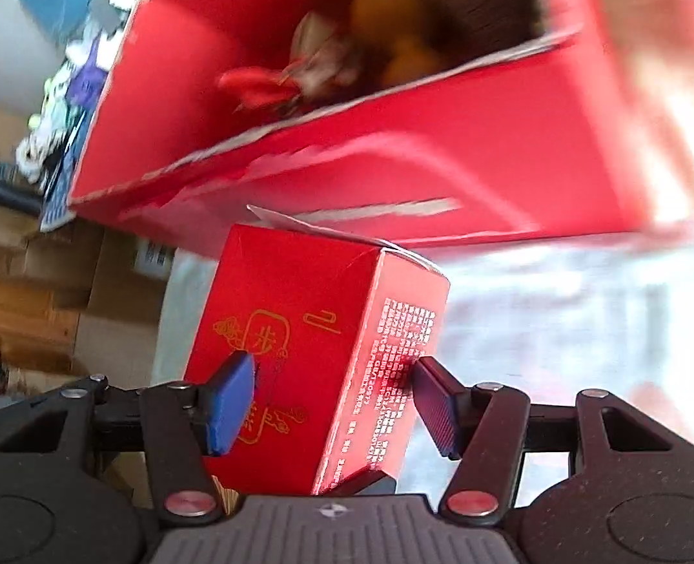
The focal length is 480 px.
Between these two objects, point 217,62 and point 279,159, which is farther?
point 217,62

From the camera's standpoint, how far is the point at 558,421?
8.6 centimetres

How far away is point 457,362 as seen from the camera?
0.230 metres

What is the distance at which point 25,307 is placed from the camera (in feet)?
7.025

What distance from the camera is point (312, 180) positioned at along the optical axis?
18.8cm

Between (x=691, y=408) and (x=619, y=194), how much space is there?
0.310ft

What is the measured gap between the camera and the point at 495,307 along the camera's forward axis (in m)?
0.224

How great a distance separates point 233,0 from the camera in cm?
31.7

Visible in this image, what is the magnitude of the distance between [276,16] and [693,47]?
0.298 m

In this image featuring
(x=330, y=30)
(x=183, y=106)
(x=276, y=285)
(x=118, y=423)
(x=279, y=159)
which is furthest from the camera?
(x=183, y=106)

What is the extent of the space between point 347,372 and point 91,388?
63mm

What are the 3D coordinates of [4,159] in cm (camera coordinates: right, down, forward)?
(-88.6, -30.0, 97.7)

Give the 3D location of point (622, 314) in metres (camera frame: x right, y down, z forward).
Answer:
(0.120, 0.016, 0.184)

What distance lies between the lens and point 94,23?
2.387 ft

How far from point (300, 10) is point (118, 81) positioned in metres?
0.148

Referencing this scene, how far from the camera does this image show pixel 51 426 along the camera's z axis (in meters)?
0.074

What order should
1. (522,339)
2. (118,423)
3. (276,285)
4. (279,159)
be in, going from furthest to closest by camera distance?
(522,339) > (279,159) > (276,285) > (118,423)

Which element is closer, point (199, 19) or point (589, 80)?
point (589, 80)

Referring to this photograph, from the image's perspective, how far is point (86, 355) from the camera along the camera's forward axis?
2.177m

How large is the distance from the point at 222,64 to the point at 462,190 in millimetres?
280

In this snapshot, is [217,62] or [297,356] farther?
[217,62]

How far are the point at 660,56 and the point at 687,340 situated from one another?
0.464 feet

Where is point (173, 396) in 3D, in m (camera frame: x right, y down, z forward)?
(-0.035, 0.024, 0.091)
